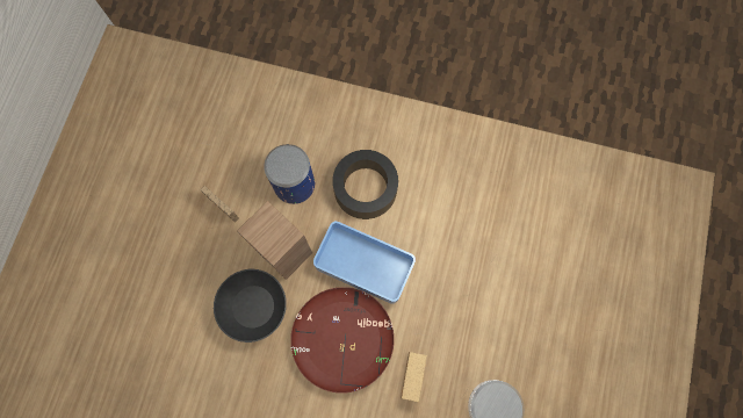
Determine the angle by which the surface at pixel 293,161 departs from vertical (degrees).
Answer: 90 degrees.
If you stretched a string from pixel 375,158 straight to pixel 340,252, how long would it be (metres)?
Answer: 0.17 metres.
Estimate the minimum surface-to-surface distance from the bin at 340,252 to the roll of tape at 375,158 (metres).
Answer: 0.03 metres.
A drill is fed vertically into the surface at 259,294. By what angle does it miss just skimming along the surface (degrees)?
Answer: 89 degrees.
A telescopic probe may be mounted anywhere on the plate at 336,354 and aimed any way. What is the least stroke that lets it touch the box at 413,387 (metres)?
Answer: 0.03 metres.
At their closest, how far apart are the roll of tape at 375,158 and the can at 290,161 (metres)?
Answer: 0.03 metres.
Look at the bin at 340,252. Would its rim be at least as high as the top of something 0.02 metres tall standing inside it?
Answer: Yes.
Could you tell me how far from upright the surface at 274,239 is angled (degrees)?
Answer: 90 degrees.
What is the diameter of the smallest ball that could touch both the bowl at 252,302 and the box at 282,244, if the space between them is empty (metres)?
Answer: 0.01 metres.
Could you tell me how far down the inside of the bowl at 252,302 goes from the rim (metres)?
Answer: 0.03 metres.
